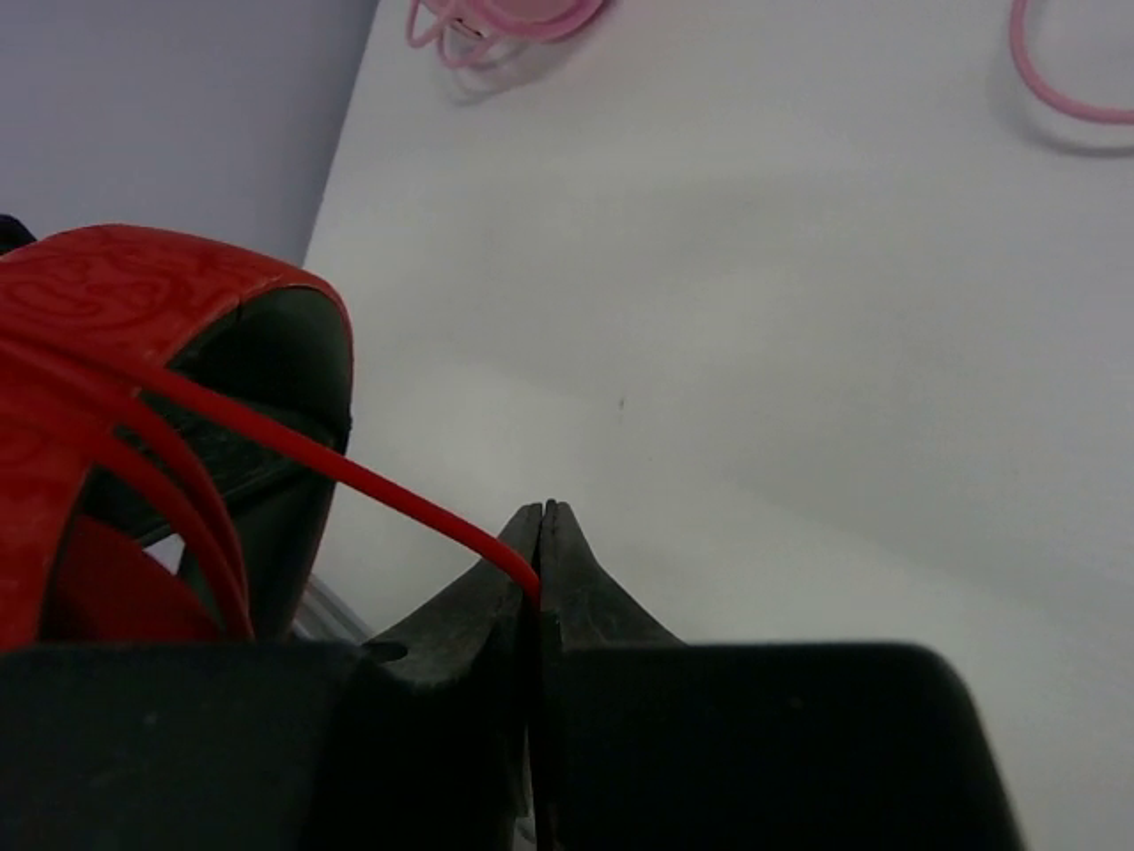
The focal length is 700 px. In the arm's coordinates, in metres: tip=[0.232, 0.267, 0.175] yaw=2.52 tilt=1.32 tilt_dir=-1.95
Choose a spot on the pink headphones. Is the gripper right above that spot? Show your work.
Pink headphones: pixel (537, 27)
Where the gripper would land: (850, 583)
Error right in the image: about -0.112 m
Error up in the image: about 0.322 m
Image right, in the arm's axes = (cos(yaw), sin(yaw)) = (cos(2.52), sin(2.52)) = (-0.813, 0.582)
Image up, in the arm's axes = (-sin(yaw), cos(yaw)) = (-0.582, -0.813)
Move = error right * image right + error up * image up = -0.112 * (-0.813, 0.582) + 0.322 * (-0.582, -0.813) = (-0.096, -0.327) m
New position = tip + move = (0.232, 0.267) + (-0.096, -0.327) = (0.136, -0.060) m
Length of the move = sqrt((-0.096)^2 + (-0.327)^2) = 0.341 m
Lined up (within 0.02 m)? 0.341 >= 0.02, so no
